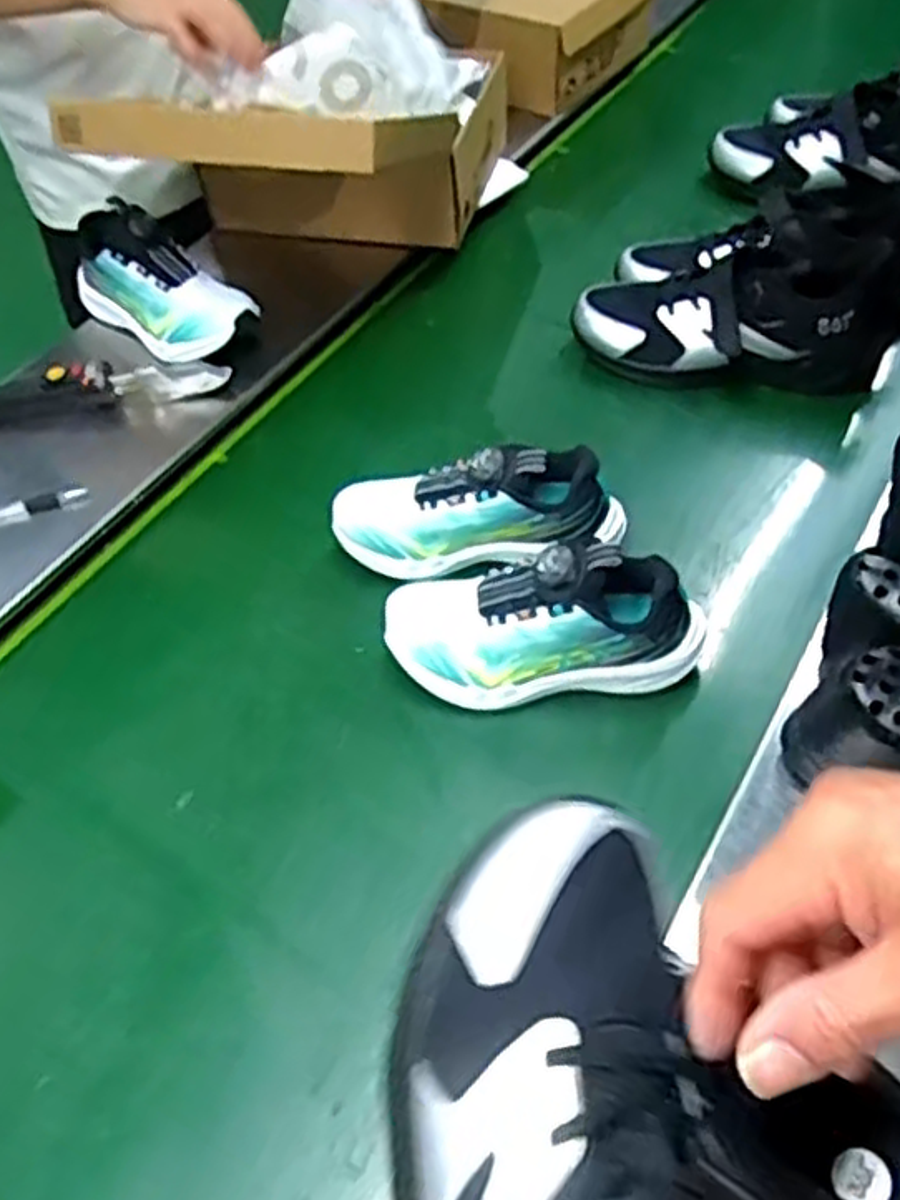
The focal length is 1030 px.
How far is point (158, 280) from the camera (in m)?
0.991
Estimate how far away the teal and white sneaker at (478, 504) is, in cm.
83.8
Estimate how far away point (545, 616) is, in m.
0.710
